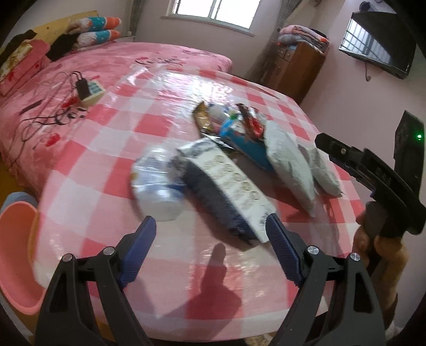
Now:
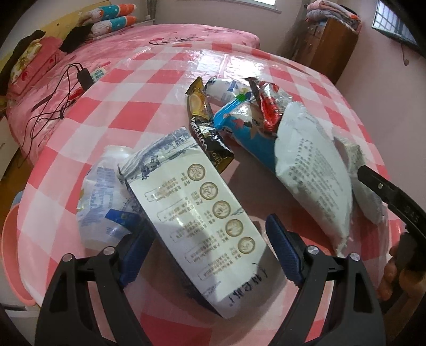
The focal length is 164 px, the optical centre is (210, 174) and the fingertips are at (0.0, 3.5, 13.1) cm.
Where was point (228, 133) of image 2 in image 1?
[227, 140]
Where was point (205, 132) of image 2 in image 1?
[214, 139]
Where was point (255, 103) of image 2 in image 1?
[243, 121]
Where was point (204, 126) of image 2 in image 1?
[211, 136]
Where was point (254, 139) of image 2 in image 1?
[247, 143]
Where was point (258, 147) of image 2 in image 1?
[250, 148]
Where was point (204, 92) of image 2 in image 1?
[207, 112]
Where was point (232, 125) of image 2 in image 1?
[232, 135]
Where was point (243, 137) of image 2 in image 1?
[238, 143]
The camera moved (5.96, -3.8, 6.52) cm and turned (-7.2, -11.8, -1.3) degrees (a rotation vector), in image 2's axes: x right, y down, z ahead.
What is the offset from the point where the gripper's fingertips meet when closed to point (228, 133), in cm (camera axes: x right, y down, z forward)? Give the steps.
In image 1: (227, 140)
Lens distortion: small
Corrected for the turn = (227, 140) rotated by (7.2, 11.8, 1.3) degrees = (265, 116)
Parallax in x = 265 - 228 = 37 px
Pixels from centre = 265 - 210 = 55 px
Depth = (focal length * move right - pixels from centre * move ahead) / parallax = (164 * 5.96 - 55 * 6.52) / 37 = (977.44 - 358.6) / 37 = 618.84 / 37 = 16.7 cm
Right of the camera = (x - centre x) * depth / focal length = (228 - 210) * 16.7 / 164 = 1.8 cm
Down from the camera = (y - centre y) * depth / focal length = (133 - 174) * 16.7 / 164 = -4.2 cm
From the fingertips = (right, down, depth) - fingertips = (1.8, -4.2, 16.7) - (0.0, 3.5, 13.1) = (1.8, -7.7, 3.6) cm
Between the fingers? no
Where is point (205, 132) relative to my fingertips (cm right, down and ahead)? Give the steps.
In image 1: (214, 139)
Lens distortion: small
Corrected for the turn = (214, 139) rotated by (7.2, 11.8, 1.3) degrees = (250, 116)
Parallax in x = 250 - 205 = 45 px
Pixels from centre = 250 - 210 = 40 px
Depth = (focal length * move right - pixels from centre * move ahead) / parallax = (164 * 5.96 - 40 * 6.52) / 45 = (977.44 - 260.8) / 45 = 716.64 / 45 = 15.9 cm
Right of the camera = (x - centre x) * depth / focal length = (205 - 210) * 15.9 / 164 = -0.5 cm
Down from the camera = (y - centre y) * depth / focal length = (132 - 174) * 15.9 / 164 = -4.1 cm
From the fingertips = (right, down, depth) - fingertips = (-0.5, -4.1, 15.9) - (0.0, 3.5, 13.1) = (-0.5, -7.6, 2.8) cm
Between the fingers? no
